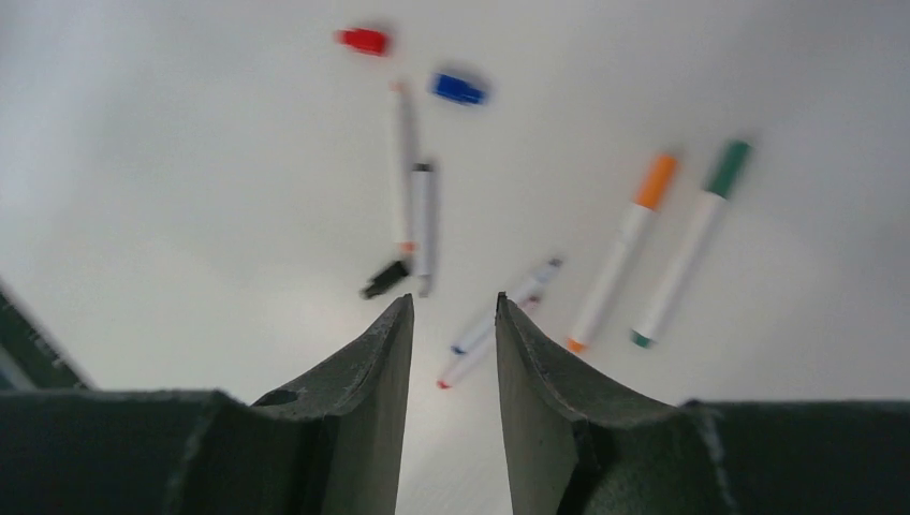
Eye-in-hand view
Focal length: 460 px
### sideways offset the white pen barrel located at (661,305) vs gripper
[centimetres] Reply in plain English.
With respect to the gripper tips, the lateral displacement of the white pen barrel located at (661,305) is 11.5 centimetres to the right.

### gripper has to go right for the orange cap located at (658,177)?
yes

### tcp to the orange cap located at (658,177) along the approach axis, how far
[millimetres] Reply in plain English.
Along the gripper's pointing direction, the orange cap located at (658,177) lies ahead of the fingertips by 113 millimetres.

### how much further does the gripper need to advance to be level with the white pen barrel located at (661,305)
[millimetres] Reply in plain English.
The gripper's remaining advance to be level with the white pen barrel located at (661,305) is 60 millimetres.

